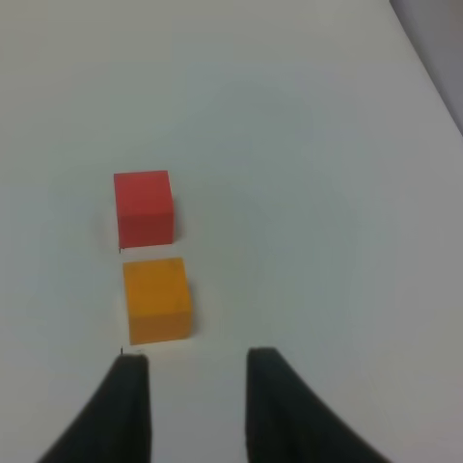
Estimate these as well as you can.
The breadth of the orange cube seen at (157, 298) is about 4 cm.
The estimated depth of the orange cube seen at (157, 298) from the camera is 36 cm.
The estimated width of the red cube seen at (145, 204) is 4 cm.
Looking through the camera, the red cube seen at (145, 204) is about 40 cm away.
